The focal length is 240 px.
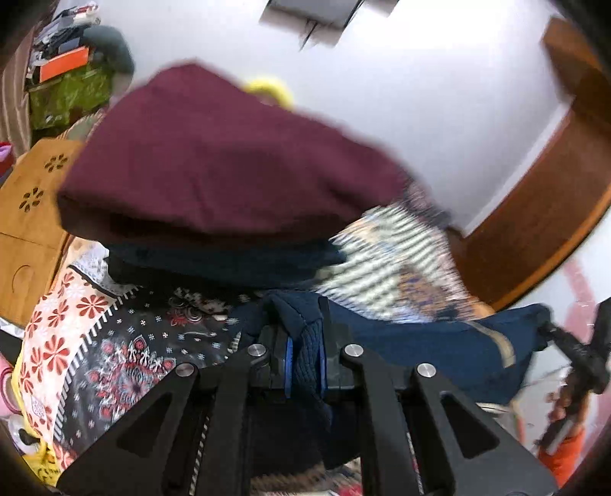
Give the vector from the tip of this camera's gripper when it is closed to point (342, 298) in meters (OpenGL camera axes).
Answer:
(0.050, -0.034, -0.173)

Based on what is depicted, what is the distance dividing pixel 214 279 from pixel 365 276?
21.7 cm

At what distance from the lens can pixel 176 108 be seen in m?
0.137

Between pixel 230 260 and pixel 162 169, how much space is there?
0.331 ft

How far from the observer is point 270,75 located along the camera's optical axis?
37.41 inches

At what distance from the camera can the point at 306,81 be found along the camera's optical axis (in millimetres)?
985

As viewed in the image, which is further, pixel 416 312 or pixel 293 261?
pixel 416 312

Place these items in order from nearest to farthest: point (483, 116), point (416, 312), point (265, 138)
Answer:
point (265, 138) < point (416, 312) < point (483, 116)

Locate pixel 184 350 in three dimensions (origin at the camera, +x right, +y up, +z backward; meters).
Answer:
(-0.124, -0.108, -0.202)

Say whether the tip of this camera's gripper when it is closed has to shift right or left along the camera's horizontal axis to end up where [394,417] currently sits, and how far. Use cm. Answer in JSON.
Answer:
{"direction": "right", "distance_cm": 2.4}

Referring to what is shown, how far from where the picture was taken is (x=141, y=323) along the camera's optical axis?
18.5 centimetres

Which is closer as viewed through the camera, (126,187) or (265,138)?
(126,187)

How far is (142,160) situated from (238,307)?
0.610 ft

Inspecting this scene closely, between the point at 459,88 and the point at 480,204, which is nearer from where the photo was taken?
the point at 459,88

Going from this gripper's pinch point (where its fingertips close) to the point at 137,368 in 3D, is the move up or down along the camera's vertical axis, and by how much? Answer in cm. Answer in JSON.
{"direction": "down", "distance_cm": 8.1}

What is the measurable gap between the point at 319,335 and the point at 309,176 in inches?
4.08

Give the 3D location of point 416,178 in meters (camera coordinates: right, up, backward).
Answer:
(0.368, 0.225, -0.687)

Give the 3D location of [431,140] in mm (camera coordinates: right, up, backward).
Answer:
(819, 682, -1236)

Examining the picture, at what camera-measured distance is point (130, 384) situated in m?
0.142

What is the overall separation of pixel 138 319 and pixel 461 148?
1.810 meters

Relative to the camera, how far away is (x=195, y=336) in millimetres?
217

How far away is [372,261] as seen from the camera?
1.164 feet

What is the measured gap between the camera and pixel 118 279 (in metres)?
0.212

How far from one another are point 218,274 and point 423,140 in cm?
150.6

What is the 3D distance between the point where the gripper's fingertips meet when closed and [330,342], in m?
0.050

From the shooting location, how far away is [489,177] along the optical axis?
4.624 feet

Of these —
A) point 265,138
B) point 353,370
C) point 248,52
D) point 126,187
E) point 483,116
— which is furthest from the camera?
point 483,116
